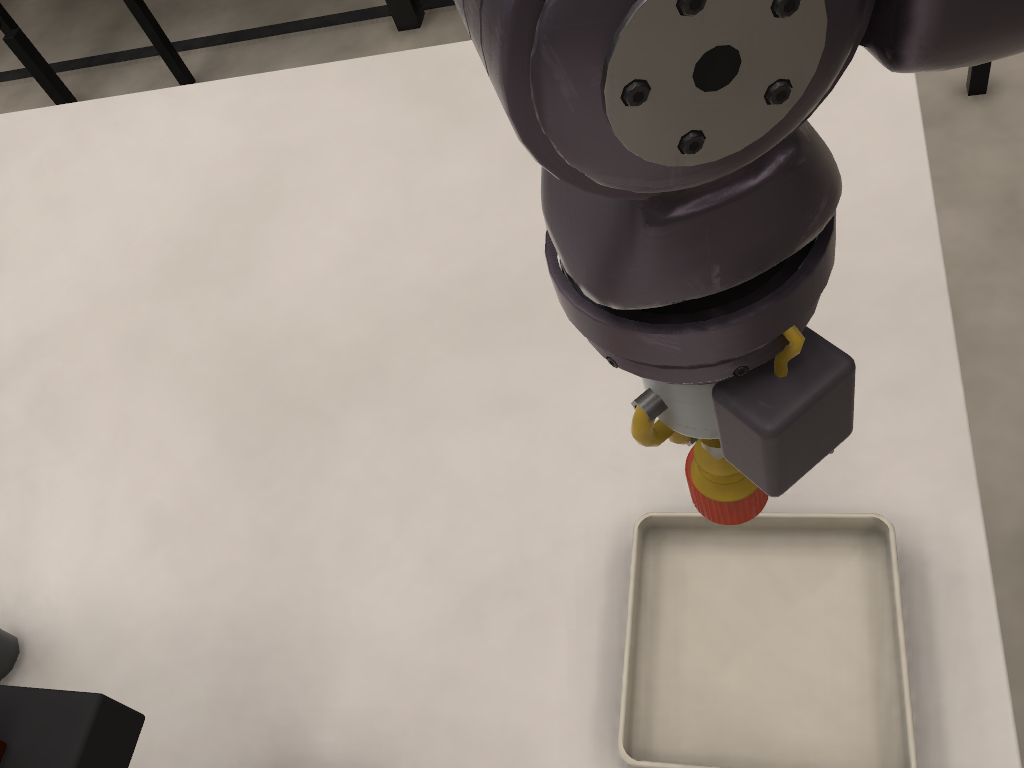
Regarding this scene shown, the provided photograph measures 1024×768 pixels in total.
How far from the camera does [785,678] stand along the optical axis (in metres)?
0.45

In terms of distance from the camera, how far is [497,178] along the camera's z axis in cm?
72.0

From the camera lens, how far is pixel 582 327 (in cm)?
22.4

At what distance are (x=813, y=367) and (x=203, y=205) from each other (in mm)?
683

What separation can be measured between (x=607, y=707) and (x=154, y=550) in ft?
1.04

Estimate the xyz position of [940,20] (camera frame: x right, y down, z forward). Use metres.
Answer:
(0.072, -0.061, 0.155)

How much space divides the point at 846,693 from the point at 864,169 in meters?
0.35

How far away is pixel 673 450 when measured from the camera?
54.1 centimetres

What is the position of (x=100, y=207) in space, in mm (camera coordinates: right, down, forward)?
(-376, -161, 845)

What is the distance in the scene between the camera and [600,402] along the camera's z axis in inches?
22.61

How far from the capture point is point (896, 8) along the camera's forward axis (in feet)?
0.52

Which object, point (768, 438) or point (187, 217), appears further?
point (187, 217)

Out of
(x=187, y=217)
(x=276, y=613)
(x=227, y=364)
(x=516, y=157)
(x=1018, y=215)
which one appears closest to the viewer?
(x=276, y=613)

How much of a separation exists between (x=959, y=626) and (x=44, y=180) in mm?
866

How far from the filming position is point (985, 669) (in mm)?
431

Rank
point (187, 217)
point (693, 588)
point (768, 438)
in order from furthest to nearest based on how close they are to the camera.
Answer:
1. point (187, 217)
2. point (693, 588)
3. point (768, 438)

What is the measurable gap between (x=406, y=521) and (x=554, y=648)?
0.13 m

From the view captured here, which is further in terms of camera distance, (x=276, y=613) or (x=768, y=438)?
(x=276, y=613)

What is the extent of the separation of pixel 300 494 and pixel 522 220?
0.26 m

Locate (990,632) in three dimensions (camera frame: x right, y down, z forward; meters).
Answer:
(0.227, 0.118, 0.439)

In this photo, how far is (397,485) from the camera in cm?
58.0

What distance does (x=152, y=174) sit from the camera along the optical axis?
33.56 inches

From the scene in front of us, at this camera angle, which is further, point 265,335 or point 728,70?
point 265,335
